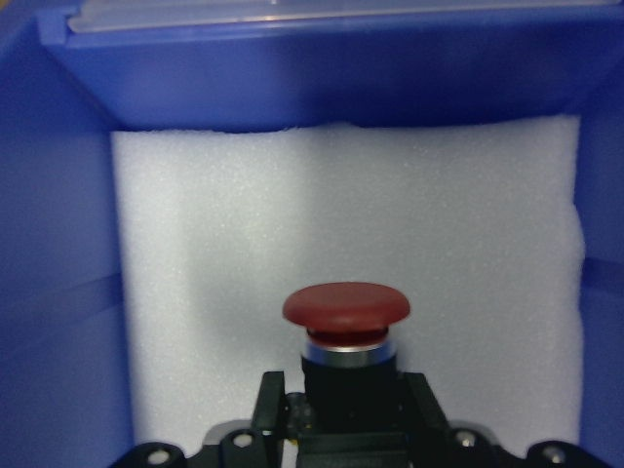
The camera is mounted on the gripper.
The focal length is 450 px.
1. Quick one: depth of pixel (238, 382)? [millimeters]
205
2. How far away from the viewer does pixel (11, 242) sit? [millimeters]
151
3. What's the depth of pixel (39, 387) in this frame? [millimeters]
161
